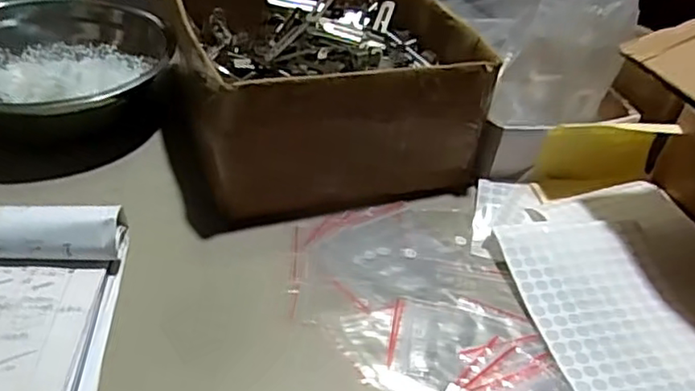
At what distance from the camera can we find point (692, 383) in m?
0.42

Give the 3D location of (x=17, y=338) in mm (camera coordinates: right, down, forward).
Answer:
(-219, 95, 392)

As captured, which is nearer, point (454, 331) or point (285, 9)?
point (454, 331)

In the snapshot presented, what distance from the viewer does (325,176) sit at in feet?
1.76

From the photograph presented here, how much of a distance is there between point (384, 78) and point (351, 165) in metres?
0.08

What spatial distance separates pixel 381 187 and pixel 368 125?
2.70 inches

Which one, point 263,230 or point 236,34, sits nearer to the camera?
point 263,230

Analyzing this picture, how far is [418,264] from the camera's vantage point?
511mm

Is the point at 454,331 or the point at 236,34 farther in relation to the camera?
the point at 236,34

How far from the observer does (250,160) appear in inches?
19.63

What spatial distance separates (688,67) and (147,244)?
431mm

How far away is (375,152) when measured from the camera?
1.803ft

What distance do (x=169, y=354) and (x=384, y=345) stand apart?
0.492ft

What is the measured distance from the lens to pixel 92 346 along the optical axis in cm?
40.0

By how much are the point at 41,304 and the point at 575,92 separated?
18.89 inches

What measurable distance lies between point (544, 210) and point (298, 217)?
0.709 ft

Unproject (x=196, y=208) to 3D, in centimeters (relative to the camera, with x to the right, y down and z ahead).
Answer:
(-13.1, 1.2, 53.0)

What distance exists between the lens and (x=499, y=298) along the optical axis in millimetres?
492

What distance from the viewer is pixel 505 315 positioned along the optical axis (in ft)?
1.56

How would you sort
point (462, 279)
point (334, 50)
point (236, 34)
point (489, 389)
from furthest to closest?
point (236, 34) → point (334, 50) → point (462, 279) → point (489, 389)

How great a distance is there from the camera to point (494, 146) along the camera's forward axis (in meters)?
0.58

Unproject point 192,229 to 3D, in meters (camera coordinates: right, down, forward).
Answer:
(-0.130, 0.029, 0.511)

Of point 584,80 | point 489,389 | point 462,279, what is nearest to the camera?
point 489,389
